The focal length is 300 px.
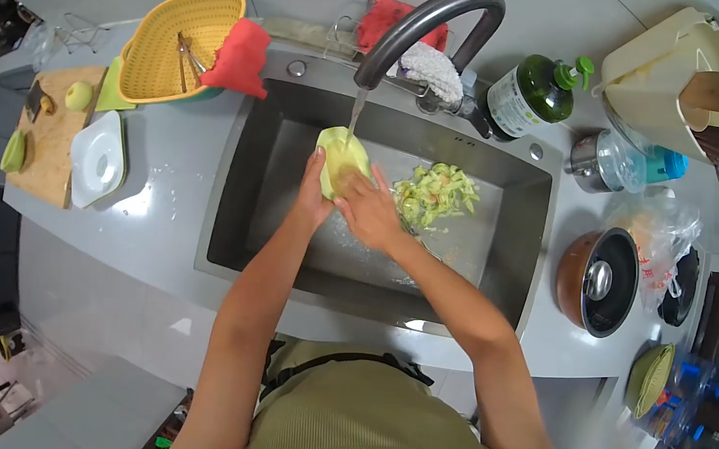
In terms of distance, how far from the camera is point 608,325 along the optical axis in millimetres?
464

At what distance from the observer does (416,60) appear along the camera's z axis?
34.7 cm

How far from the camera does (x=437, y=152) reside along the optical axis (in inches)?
28.11

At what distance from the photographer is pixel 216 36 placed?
0.470 meters

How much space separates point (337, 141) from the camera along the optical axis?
50.4 cm

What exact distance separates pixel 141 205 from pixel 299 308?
1.233 ft

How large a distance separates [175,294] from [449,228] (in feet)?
2.108

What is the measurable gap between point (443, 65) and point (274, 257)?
34.8 centimetres

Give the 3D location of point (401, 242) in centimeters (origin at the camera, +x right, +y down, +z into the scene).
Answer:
(6.3, 2.7, 43.9)

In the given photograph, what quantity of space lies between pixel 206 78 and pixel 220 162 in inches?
6.15

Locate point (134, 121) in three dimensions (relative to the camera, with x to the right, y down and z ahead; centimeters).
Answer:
(-46.6, -22.1, 46.4)

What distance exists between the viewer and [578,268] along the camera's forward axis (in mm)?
459

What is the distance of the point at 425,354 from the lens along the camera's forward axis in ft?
1.703

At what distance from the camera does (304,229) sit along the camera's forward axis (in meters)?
0.455

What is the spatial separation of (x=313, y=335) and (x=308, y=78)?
1.534 ft

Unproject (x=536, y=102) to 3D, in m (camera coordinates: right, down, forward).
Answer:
(0.265, -0.184, 0.362)

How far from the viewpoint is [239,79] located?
1.349ft

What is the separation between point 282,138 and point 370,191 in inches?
13.24
